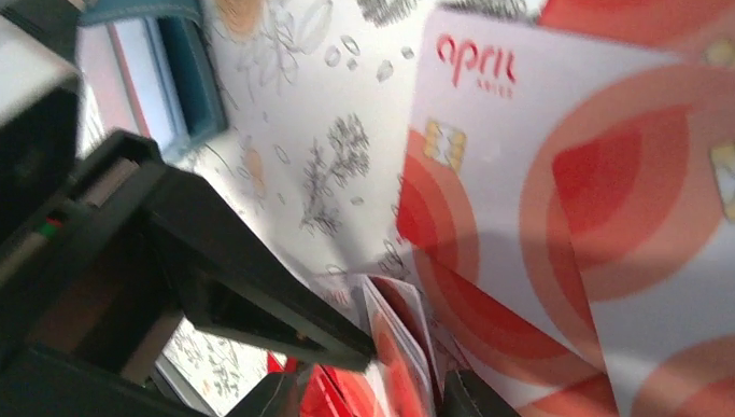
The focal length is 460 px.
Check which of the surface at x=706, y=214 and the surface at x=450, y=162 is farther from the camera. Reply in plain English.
It's the surface at x=450, y=162.
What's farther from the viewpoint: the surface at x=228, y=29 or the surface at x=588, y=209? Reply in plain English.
The surface at x=228, y=29 is more distant.
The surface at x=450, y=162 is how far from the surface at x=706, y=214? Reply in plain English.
Approximately 4.9 centimeters.
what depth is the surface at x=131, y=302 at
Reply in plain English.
The depth is 14.0 centimeters.
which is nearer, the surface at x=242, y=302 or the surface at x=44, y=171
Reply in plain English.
The surface at x=44, y=171 is nearer the lens.
